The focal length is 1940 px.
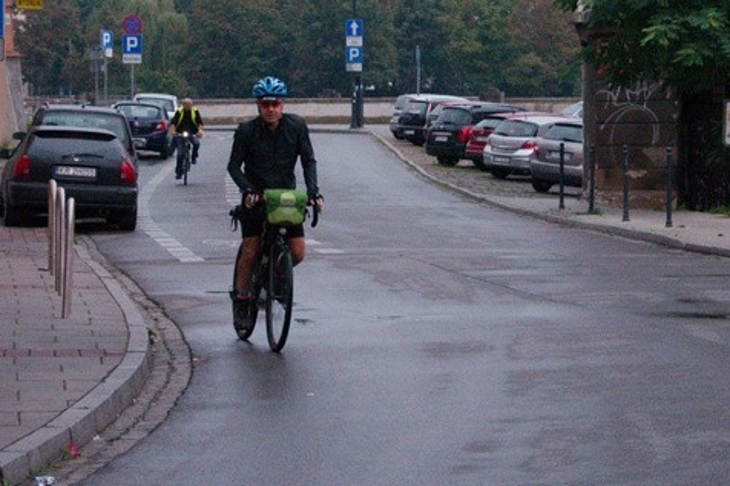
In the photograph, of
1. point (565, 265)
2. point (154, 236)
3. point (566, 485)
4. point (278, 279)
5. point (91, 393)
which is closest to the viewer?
point (566, 485)

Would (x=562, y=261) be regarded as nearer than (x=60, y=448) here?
No

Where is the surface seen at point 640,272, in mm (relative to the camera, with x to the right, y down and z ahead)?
(2781, 295, 19525)

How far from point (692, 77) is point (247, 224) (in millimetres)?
15901

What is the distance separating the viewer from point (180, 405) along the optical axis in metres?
10.9

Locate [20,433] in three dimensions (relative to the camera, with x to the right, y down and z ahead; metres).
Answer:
(-1.62, 0.90, 9.22)

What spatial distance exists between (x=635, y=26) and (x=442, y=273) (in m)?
10.4

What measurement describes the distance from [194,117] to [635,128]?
1005cm

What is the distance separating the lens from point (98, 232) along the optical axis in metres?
26.2

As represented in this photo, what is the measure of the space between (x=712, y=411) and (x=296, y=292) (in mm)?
7748

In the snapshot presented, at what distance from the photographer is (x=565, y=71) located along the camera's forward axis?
100ft

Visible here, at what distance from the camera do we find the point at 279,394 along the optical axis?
11.2m

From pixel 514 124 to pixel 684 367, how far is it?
30.6m

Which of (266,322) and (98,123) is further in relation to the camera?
(98,123)

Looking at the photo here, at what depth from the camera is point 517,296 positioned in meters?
16.7

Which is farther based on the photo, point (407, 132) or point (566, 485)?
point (407, 132)

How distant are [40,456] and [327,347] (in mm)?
4642

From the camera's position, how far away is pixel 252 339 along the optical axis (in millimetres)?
14012

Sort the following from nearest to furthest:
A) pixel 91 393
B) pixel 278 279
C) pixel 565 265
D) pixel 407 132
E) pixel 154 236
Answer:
pixel 91 393, pixel 278 279, pixel 565 265, pixel 154 236, pixel 407 132

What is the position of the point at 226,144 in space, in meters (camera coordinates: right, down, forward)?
(-4.21, -2.98, 59.16)

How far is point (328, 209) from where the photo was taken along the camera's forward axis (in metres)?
31.3

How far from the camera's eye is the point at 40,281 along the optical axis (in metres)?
17.5

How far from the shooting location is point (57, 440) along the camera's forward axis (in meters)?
9.14
